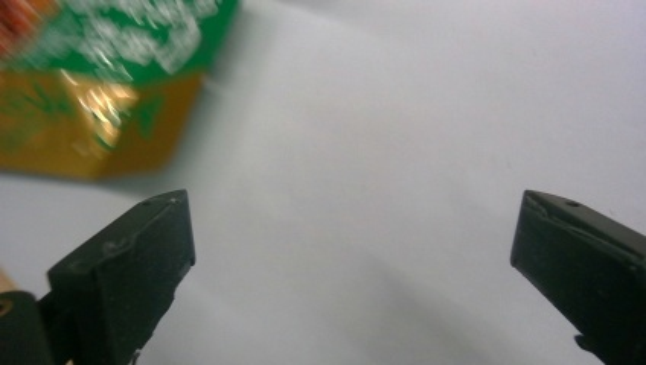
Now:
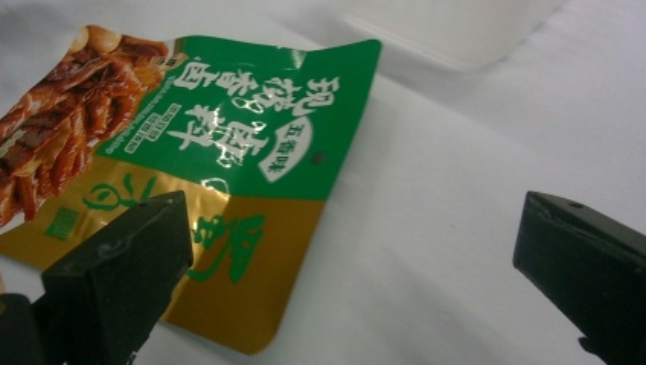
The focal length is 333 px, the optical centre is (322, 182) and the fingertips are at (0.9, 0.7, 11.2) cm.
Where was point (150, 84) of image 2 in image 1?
[47, 11]
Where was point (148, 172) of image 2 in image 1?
[59, 81]
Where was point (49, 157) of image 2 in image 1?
out of view
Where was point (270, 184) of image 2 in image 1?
[169, 76]
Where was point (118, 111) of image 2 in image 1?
[20, 38]
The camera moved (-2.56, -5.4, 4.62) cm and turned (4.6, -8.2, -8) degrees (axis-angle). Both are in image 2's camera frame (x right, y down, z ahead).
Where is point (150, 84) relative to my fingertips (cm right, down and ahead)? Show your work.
Match in image 1: (47, 11)
Lens distortion: small
With the camera's turn undone = (47, 11) rotated by (-4.6, 8.2, 8) degrees = (148, 29)
Shift in y = 29 − 84 = -55 px
Pixels from centre = 29 − 182 = -153 px
Depth = (focal length × move down − pixels from centre × move ahead) / shift = (333 × (-5.4) − (-153) × 4.62) / (-55) = (-1798.2 − (-706.86)) / (-55) = -1091.34 / (-55) = 19.8 cm
Right of the camera ≈ -10.4 cm
Down from the camera ≈ -5.9 cm
From the fingertips = (right, down, depth) − fingertips = (-10.4, -5.9, 19.8) − (0.9, 0.7, 11.2) = (-11.3, -6.6, 8.6) cm
Between the fingers? no
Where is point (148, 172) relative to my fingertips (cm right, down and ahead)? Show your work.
Match in image 1: (59, 81)
Lens distortion: small
With the camera's turn undone = (59, 81) rotated by (-4.6, 8.2, 8) degrees = (146, 89)
Shift in y = 89 − 172 = -83 px
Pixels from centre = 89 − 182 = -93 px
Depth = (focal length × move down − pixels from centre × move ahead) / shift = (333 × (-5.4) − (-93) × 4.62) / (-83) = (-1798.2 − (-429.66)) / (-83) = -1368.54 / (-83) = 16.5 cm
Right of the camera = (x − centre x) × depth / focal length = (148 − 322) × 16.5 / 333 = -8.6 cm
Down from the camera = (y − centre y) × depth / focal length = (172 − 182) × 16.5 / 333 = -0.5 cm
From the fingertips = (right, down, depth) − fingertips = (-8.6, -0.5, 16.5) − (0.9, 0.7, 11.2) = (-9.5, -1.2, 5.3) cm
Between the fingers? no
